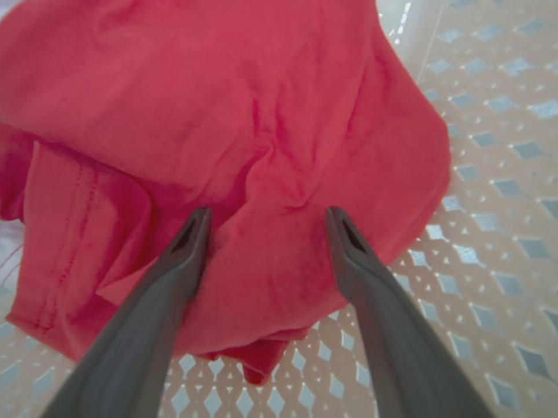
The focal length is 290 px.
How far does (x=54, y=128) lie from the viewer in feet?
0.272

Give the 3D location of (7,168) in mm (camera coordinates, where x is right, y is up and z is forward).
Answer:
(-100, 15, 95)

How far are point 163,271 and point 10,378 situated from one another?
0.272 ft

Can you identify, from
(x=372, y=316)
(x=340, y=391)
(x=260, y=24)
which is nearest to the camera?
(x=372, y=316)

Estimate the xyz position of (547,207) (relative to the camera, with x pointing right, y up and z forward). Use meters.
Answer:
(0.074, 0.000, 0.080)

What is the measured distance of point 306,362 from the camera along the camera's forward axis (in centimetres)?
12.7

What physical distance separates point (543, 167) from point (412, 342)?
6.4 cm

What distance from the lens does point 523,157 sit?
87mm

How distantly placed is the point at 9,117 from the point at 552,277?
16.5cm

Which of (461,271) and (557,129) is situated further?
(461,271)

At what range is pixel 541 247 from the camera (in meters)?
0.080

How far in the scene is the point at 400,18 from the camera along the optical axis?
121mm

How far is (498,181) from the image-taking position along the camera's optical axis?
94mm

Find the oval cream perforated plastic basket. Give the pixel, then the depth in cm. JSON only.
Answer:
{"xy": [527, 175], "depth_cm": 8.6}

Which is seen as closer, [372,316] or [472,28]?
[372,316]

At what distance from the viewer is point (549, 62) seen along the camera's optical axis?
0.082 m

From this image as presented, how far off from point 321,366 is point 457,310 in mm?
59

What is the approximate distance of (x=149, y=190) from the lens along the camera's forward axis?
102 mm
